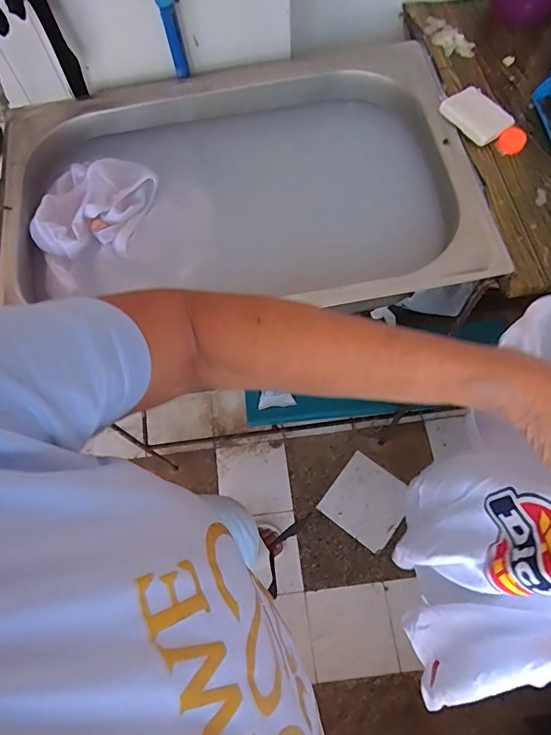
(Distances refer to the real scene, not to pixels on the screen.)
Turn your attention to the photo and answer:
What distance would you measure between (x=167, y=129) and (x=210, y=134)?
0.06 m

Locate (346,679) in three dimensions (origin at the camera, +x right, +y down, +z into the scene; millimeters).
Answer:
(169, 745, 1083)

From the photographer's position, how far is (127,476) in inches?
8.78

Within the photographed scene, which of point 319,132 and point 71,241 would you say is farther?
point 319,132

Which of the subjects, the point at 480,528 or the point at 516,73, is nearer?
the point at 480,528

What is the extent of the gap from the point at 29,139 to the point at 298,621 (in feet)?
3.75

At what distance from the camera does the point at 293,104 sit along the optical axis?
665 mm

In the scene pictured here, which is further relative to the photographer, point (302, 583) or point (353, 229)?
point (302, 583)

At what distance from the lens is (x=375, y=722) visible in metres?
1.04

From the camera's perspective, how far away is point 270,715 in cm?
20.3

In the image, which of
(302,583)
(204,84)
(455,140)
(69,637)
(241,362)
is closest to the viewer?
(69,637)

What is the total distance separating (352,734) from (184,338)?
1.16 meters

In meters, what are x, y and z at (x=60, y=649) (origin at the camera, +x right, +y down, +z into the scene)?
(-0.067, 0.089, 0.141)

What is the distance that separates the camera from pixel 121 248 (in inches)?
24.26

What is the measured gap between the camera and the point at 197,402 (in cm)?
133.3

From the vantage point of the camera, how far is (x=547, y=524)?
0.38 meters

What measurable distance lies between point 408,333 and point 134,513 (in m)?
0.18

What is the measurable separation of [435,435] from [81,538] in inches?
48.12

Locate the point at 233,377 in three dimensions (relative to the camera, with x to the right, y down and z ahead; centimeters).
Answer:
(-2.9, 0.7, 31.4)

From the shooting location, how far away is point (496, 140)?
58.8cm

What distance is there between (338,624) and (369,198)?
38.84 inches

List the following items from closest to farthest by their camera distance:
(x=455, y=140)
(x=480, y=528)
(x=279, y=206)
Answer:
(x=480, y=528) → (x=455, y=140) → (x=279, y=206)

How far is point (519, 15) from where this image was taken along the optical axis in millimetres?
665
